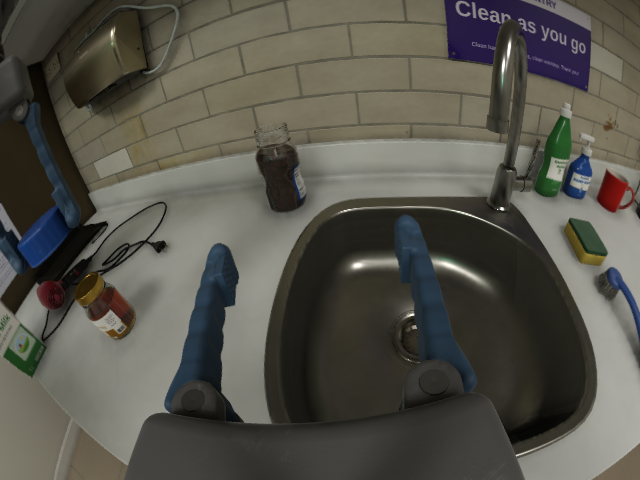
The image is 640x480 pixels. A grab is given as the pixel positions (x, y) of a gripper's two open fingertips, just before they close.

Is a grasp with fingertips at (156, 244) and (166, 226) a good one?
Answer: No

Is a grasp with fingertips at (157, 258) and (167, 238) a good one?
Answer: Yes

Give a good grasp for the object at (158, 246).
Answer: [[151, 252], [169, 240]]

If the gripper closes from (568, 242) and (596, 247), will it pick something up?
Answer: Yes

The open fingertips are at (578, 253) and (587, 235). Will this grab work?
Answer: No

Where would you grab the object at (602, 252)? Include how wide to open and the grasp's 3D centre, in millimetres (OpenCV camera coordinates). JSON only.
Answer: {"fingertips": [[573, 252], [605, 265]], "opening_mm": 86, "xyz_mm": [474, 34, 255]}

